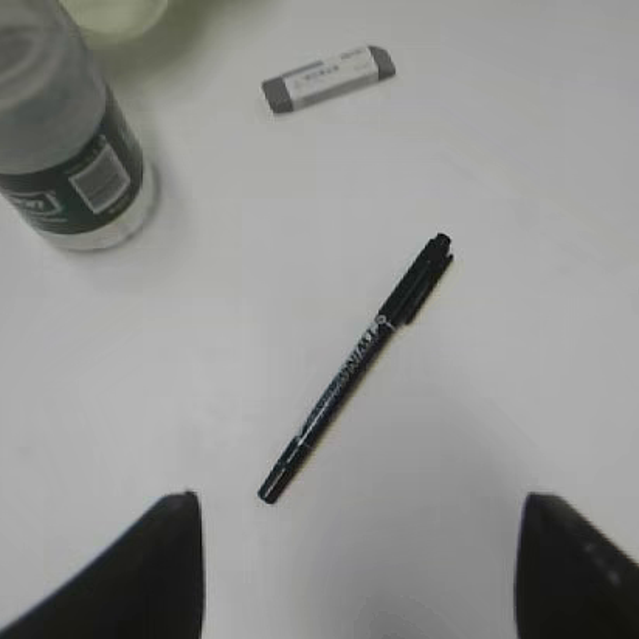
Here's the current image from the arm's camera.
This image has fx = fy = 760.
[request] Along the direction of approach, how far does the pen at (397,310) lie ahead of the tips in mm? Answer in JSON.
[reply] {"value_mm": 211}
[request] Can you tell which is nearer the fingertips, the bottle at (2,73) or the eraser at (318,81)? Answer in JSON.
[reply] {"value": "bottle"}
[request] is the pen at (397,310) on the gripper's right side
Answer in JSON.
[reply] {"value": true}
